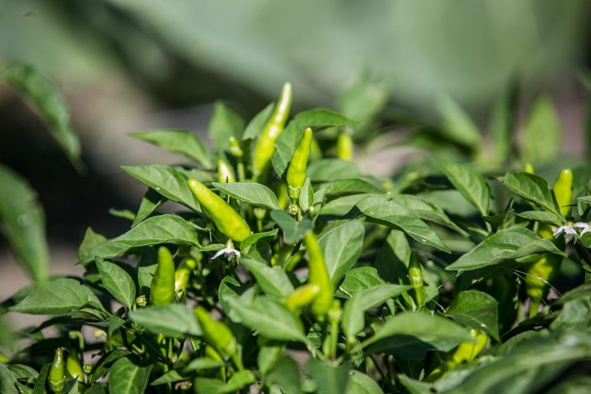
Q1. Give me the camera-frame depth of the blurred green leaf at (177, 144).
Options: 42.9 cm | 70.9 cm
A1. 42.9 cm

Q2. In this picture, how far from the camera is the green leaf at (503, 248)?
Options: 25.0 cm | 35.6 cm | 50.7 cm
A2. 35.6 cm

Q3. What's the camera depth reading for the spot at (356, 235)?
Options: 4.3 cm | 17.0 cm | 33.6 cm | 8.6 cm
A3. 33.6 cm

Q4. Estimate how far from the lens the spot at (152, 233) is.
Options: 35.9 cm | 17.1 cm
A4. 35.9 cm

